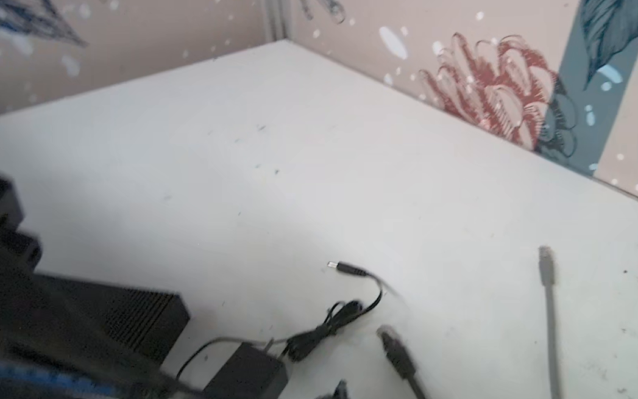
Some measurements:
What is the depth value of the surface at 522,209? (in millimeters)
It's roughly 414 millimeters from the lens.
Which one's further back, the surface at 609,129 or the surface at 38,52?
The surface at 38,52 is the farther one.
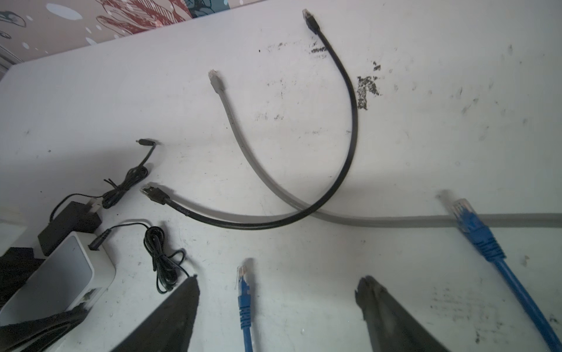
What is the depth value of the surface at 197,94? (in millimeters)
It's roughly 296 millimeters from the lens.
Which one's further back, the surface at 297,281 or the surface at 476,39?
The surface at 476,39 is the farther one.
